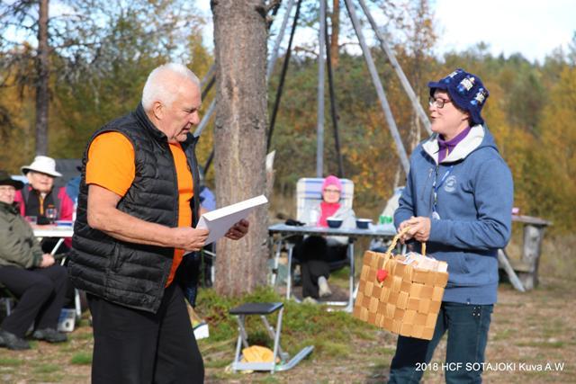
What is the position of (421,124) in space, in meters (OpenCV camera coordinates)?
(3.47, -1.75, 21.80)

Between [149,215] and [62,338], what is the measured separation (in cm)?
430

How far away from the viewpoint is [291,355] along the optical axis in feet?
21.4

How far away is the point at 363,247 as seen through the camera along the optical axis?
14312mm

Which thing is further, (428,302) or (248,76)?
(248,76)

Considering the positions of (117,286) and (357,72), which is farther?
(357,72)

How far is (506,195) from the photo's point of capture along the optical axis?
3410 mm

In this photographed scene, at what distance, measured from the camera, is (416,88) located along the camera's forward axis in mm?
20141

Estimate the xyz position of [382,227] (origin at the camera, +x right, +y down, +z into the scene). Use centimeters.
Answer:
(103, 39, 912)

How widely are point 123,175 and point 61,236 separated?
4.74 meters

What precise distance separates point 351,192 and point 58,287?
4163mm

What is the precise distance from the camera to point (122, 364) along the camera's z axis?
3.18 meters

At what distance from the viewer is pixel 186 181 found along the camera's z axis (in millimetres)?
3332

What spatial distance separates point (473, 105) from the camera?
11.5ft

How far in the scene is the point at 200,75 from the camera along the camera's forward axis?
20141 mm

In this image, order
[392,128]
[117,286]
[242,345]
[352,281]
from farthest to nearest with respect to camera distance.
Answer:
[392,128] > [352,281] > [242,345] > [117,286]

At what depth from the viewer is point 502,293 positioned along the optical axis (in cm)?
1056

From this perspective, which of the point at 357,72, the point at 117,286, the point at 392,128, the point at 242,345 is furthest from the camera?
the point at 357,72

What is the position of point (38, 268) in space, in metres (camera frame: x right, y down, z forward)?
(-2.17, 0.66, 7.27)

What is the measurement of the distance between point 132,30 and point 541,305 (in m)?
9.85

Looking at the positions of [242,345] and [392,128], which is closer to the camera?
[242,345]

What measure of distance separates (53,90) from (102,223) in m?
14.4

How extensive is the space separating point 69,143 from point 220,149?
11.1 meters
